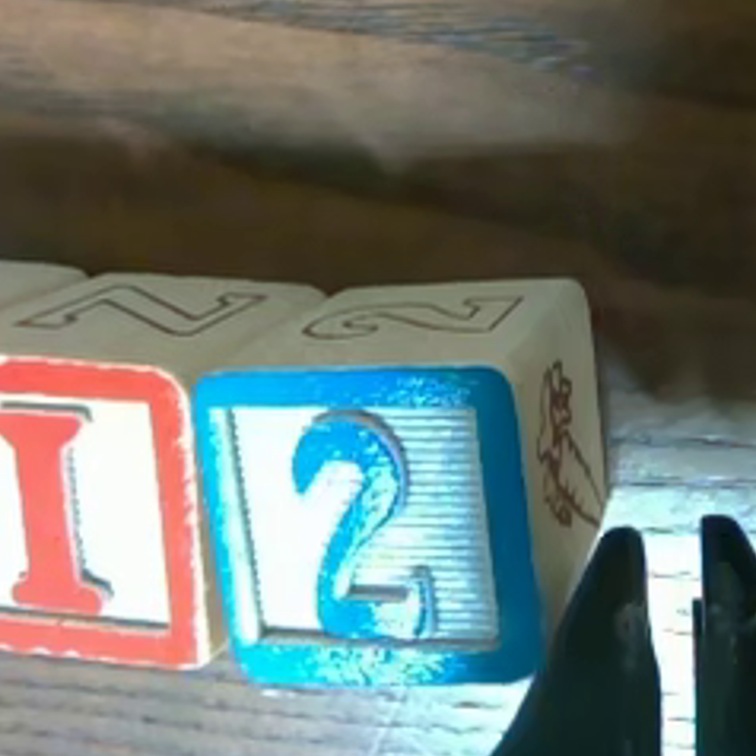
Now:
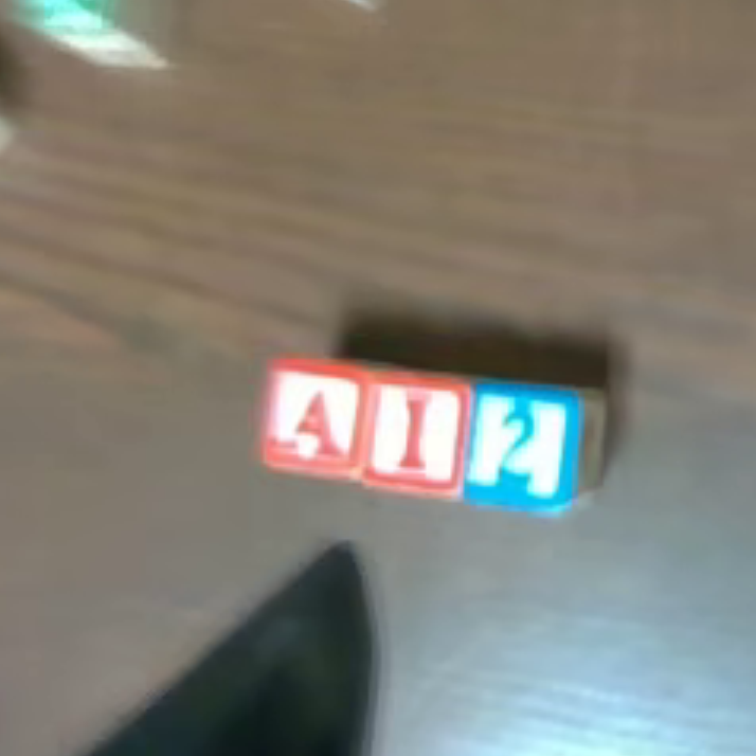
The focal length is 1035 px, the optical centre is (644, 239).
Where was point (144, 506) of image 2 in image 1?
out of view
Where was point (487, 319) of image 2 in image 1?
[243, 114]
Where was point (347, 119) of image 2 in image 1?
out of view
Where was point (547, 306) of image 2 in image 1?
[397, 63]
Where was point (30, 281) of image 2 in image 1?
out of view
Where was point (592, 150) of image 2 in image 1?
out of view
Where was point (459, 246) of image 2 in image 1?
out of view
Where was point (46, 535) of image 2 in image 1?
out of view
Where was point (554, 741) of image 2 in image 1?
out of view
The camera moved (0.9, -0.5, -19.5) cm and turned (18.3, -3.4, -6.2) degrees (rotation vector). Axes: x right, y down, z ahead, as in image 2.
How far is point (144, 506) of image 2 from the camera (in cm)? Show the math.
Same point in image 1: out of view, so can't triangulate
Estimated depth ≈ 32.9 cm
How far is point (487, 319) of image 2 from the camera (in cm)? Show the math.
Same point in image 1: (243, 114)
Lens distortion: small
Without the rotation = (243, 114) rotated by (-18.3, 3.4, 6.2) degrees = (308, 407)
Parallax in x = 308 − 487 = -179 px
Pixels from centre = 308 − 644 = -336 px
Depth = (focal length × move right − pixels from centre × move ahead) / parallax = (1035 × 0.9 − (-336) × (-19.5)) / (-179) = (931.5 − 6552) / (-179) = -5620.5 / (-179) = 31.4 cm
